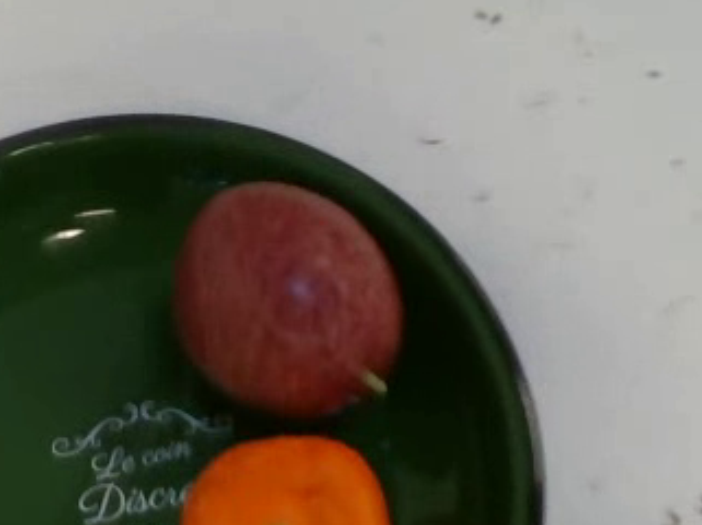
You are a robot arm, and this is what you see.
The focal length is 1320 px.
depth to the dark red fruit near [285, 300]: 34 centimeters
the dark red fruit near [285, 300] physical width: 6 centimeters
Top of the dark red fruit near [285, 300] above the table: 6 centimeters
